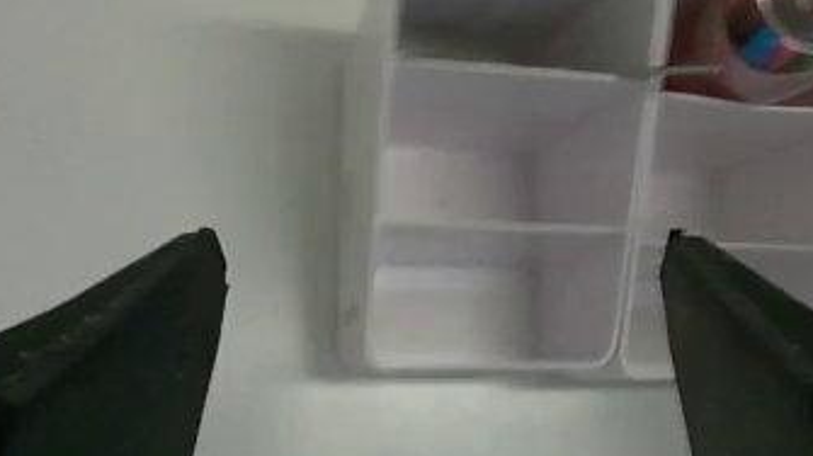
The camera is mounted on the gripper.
L/R of the container at (367,161) w.r.t. gripper ... left
the container at (367,161) distance from viewpoint ... 33.6 cm
